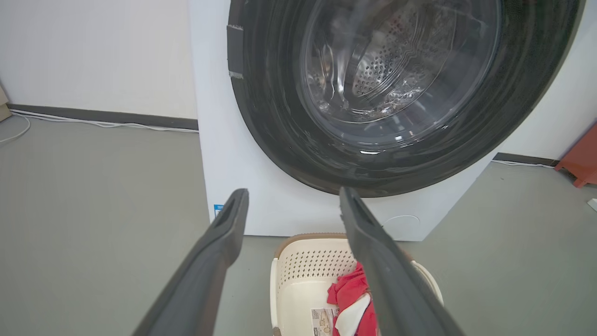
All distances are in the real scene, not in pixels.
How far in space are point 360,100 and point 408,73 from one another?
90 mm

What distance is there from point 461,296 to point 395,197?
12.38 inches

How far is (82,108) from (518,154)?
77.66 inches

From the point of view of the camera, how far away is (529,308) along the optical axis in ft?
1.731

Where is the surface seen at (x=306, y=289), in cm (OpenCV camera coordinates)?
(2.2, 29.5, 51.2)

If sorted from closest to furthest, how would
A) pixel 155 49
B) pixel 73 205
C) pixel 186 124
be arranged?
1. pixel 73 205
2. pixel 155 49
3. pixel 186 124

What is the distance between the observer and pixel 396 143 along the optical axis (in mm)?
419

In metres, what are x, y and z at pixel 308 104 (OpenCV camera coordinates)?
(0.019, -0.093, 0.376)

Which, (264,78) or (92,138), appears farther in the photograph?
(92,138)

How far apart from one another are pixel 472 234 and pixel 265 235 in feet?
2.167

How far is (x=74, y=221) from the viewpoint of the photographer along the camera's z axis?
563 millimetres

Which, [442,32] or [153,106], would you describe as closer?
[442,32]

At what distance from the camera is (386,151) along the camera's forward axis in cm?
42.2

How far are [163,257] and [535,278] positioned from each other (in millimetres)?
1004

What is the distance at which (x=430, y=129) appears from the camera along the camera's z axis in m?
0.402

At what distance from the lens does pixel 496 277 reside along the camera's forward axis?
589mm

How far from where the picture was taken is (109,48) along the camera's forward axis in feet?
2.584

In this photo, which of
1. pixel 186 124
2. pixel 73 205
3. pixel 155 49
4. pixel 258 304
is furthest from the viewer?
pixel 186 124

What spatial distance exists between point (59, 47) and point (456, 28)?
120.6 centimetres

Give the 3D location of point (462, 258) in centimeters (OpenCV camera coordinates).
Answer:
(47.3, 28.1, 62.6)

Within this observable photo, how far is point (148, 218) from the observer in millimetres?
602

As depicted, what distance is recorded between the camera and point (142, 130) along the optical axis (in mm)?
919

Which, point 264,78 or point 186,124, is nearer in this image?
point 264,78
